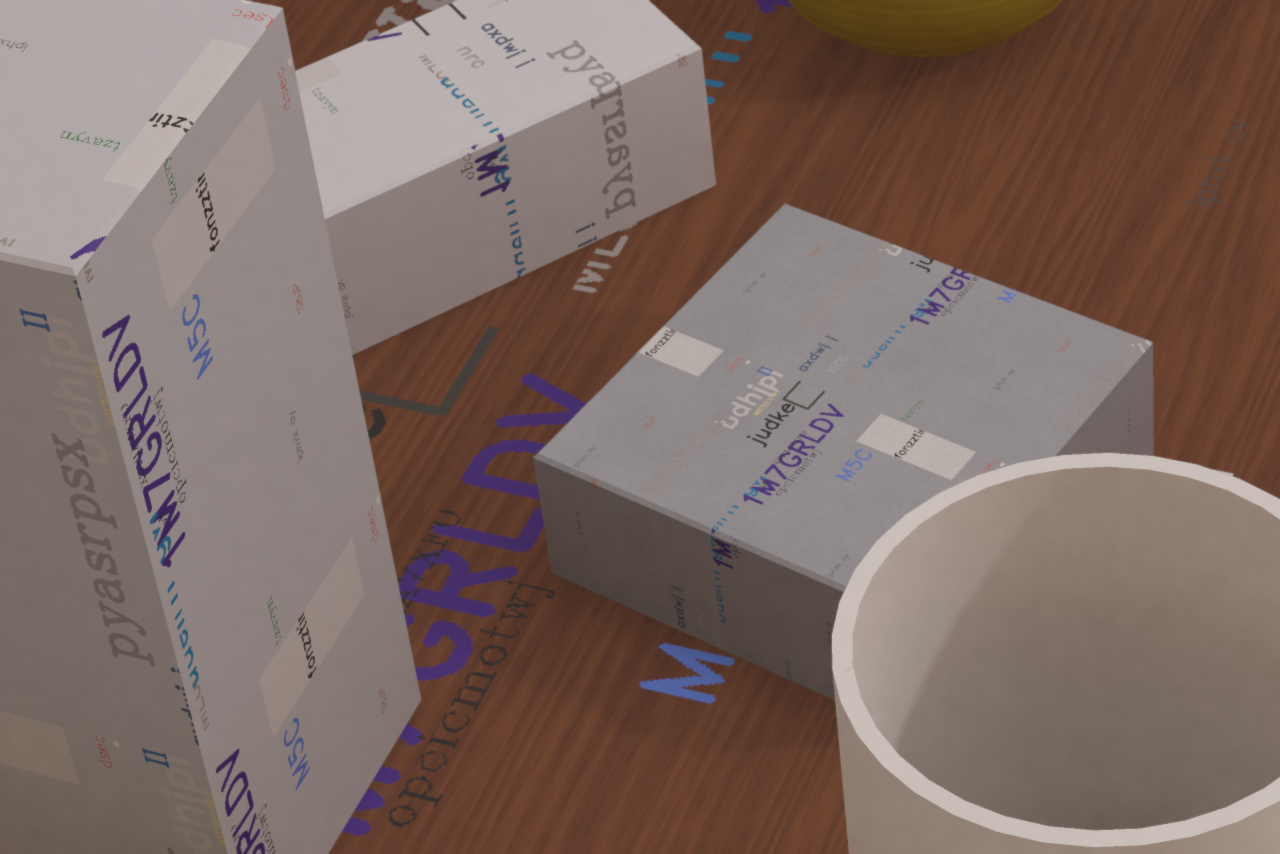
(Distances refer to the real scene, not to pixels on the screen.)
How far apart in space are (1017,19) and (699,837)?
213mm

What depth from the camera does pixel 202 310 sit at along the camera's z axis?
0.568m

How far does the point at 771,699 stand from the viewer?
26.45 inches

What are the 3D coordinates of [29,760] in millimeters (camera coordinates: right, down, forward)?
(-101, 55, 621)

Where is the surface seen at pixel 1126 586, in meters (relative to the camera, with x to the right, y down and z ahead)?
(0.077, 0.025, 0.589)

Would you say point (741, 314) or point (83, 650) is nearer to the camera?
point (83, 650)

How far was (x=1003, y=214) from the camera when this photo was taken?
2.504 feet

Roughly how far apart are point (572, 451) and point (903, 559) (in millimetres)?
123

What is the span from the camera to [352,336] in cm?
74.7

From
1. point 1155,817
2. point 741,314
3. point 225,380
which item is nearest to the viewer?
point 225,380

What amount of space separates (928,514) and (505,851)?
4.84 inches

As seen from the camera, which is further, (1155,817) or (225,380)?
(1155,817)

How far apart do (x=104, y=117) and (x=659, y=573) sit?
0.540 ft

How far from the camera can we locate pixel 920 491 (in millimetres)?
662

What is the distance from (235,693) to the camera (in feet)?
1.990

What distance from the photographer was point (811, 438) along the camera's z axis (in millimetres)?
675

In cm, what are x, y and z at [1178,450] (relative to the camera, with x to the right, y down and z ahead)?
(10.2, 0.4, 70.8)

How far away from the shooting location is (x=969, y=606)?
0.587 meters

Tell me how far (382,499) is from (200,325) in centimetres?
15.4

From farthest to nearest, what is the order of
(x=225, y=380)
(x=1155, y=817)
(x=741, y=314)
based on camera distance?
1. (x=741, y=314)
2. (x=1155, y=817)
3. (x=225, y=380)

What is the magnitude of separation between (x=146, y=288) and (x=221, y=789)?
99mm

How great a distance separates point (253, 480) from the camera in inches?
23.49
